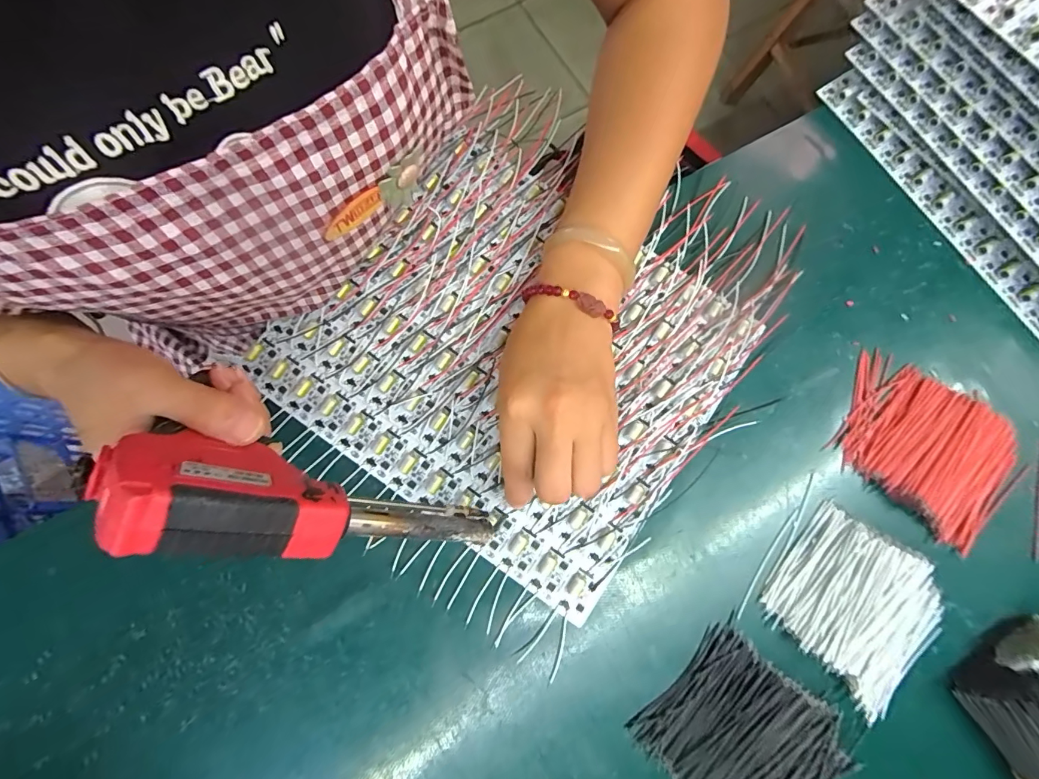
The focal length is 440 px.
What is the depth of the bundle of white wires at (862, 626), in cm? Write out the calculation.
Edges: (775, 561), (919, 657)
True size ≈ 10.8 cm
Size in pixels = √((919 - 775)² + (657 - 561)²) = 173 px
Depth = focal length × true size / size in pixels = 440 × 10.8 / 173 = 27.5 cm
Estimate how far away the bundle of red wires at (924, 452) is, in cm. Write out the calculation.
Edges: (854, 377), (1014, 482)
True size ≈ 13.1 cm
Size in pixels = √((1014 - 854)² + (482 - 377)²) = 191 px
Depth = focal length × true size / size in pixels = 440 × 13.1 / 191 = 30.2 cm
